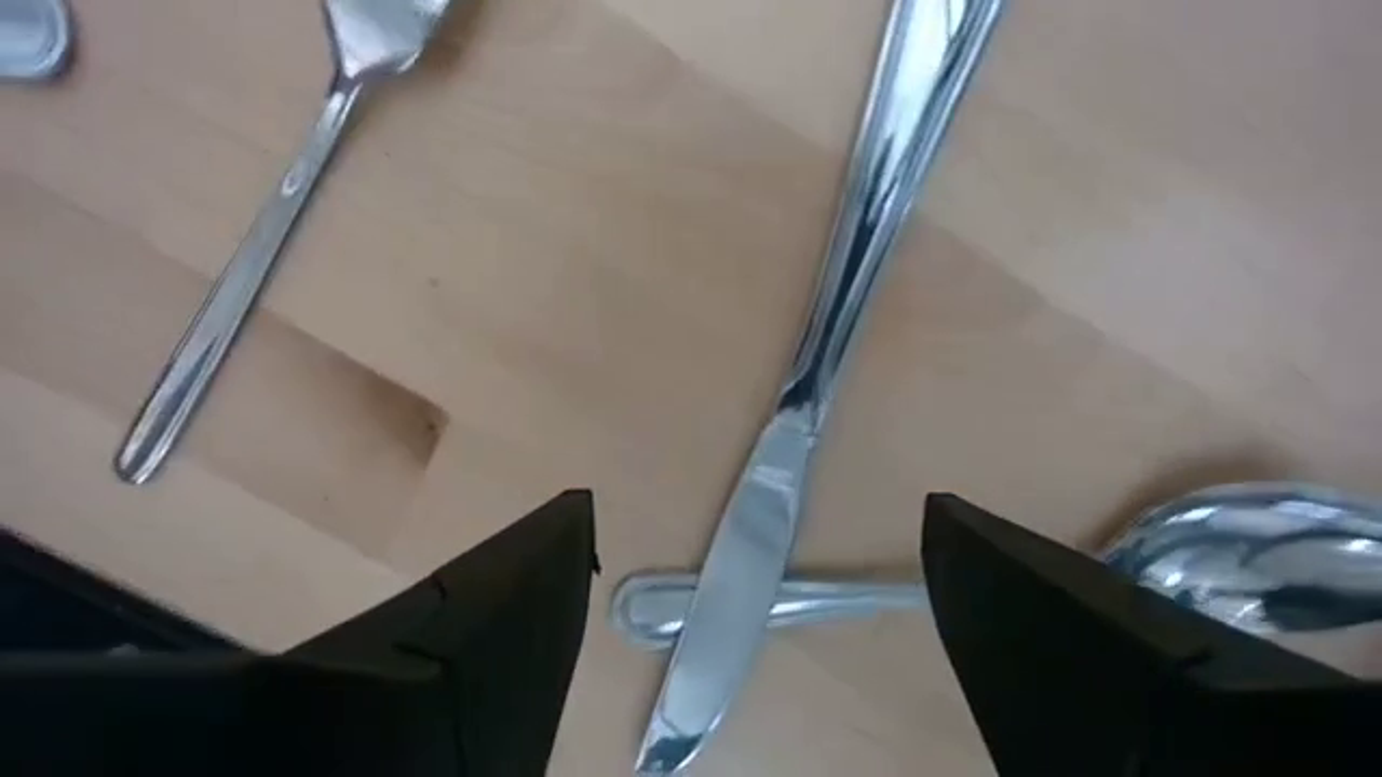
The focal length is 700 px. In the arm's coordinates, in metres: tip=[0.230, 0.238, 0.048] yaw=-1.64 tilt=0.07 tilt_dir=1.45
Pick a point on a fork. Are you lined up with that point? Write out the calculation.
Fork: pixel (249, 257)
Spot straight below the gripper: (757, 397)
Gap right in the picture: about -0.111 m
Gap up in the picture: about 0.029 m
Picture right, in the arm's axes = (cos(yaw), sin(yaw)) = (cos(-1.64), sin(-1.64)) = (-0.069, -0.998)
Picture up, in the arm's axes = (-sin(yaw), cos(yaw)) = (0.998, -0.069)
Move = gap right * picture right + gap up * picture up = -0.111 * (-0.069, -0.998) + 0.029 * (0.998, -0.069) = (0.037, 0.109) m
New position = tip + move = (0.230, 0.238) + (0.037, 0.109) = (0.267, 0.347) m
Distance to move = sqrt(0.037^2 + 0.109^2) = 0.115 m
Lined up (within 0.02 m)? 0.115 >= 0.02, so no
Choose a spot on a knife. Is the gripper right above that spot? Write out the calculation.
Knife: pixel (834, 326)
Spot straight below the gripper: (757, 397)
Gap right in the picture: about 0.016 m
Gap up in the picture: about 0.016 m
Picture right, in the arm's axes = (cos(yaw), sin(yaw)) = (cos(-1.64), sin(-1.64)) = (-0.069, -0.998)
Picture up, in the arm's axes = (-sin(yaw), cos(yaw)) = (0.998, -0.069)
Move = gap right * picture right + gap up * picture up = 0.016 * (-0.069, -0.998) + 0.016 * (0.998, -0.069) = (0.015, -0.017) m
New position = tip + move = (0.230, 0.238) + (0.015, -0.017) = (0.245, 0.221) m
Distance to move = sqrt(0.015^2 + (-0.017)^2) = 0.023 m
Lined up (within 0.02 m)? 0.023 >= 0.02, so no
